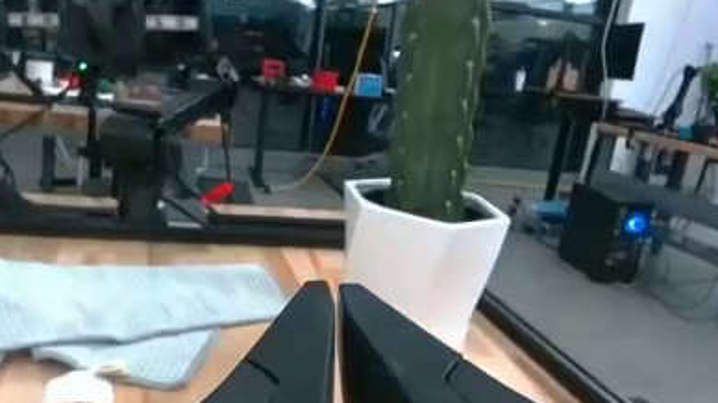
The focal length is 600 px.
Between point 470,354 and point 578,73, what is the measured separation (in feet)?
14.811

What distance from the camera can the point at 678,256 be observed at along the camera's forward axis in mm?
4251

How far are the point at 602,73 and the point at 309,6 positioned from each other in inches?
85.82

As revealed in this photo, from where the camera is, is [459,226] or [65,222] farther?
[65,222]

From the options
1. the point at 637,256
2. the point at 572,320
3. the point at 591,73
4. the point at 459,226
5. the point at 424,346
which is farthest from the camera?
the point at 591,73

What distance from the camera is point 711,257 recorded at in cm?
371.3

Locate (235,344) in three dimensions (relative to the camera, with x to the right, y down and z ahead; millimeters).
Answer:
(-108, 124, 516)

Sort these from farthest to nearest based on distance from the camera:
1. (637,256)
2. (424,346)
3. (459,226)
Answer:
1. (637,256)
2. (459,226)
3. (424,346)

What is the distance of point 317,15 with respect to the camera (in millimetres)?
4635

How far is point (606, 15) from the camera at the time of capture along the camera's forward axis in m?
4.874

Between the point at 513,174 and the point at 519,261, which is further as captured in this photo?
the point at 513,174

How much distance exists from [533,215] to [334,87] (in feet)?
5.776

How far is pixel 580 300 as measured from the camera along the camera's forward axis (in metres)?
3.358

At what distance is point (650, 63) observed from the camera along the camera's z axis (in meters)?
4.719

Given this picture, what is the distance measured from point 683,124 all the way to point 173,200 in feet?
13.225

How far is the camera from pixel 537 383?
0.539 m

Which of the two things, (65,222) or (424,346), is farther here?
(65,222)

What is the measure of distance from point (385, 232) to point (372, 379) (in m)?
0.412

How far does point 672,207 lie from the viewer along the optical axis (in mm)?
3694

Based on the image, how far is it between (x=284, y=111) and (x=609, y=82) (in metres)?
2.392

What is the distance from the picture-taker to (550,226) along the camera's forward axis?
4.366 metres

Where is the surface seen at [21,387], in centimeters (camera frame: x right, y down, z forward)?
(-23.8, 13.1, 39.9)

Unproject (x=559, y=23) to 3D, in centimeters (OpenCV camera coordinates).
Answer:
(153.1, -137.9, 485.4)
